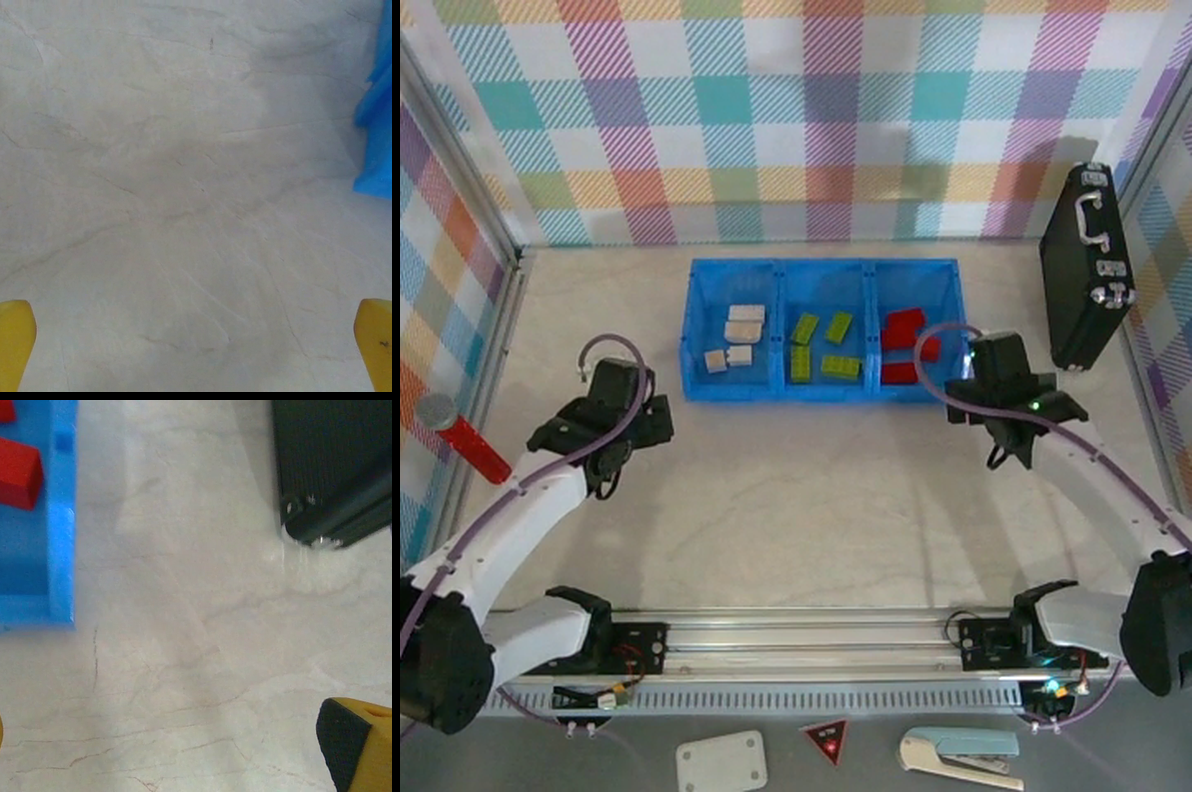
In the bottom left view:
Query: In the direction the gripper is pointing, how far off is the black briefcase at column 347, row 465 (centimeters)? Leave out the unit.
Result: 16.4
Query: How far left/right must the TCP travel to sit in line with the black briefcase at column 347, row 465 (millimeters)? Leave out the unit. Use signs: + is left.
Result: -127
